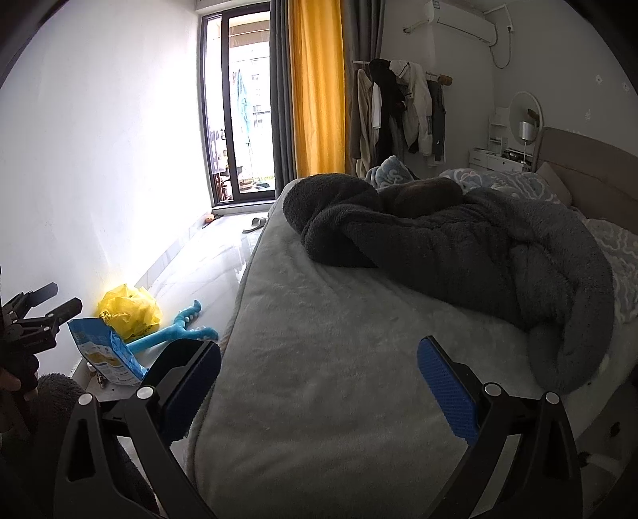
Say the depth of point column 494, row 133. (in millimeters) about 1743 mm
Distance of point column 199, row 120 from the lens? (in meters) about 1.847 m
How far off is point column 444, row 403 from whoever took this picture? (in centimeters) about 7.8 cm
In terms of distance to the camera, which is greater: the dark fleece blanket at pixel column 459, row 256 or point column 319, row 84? point column 319, row 84
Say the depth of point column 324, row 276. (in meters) about 0.479 m
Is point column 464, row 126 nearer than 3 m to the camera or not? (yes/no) yes
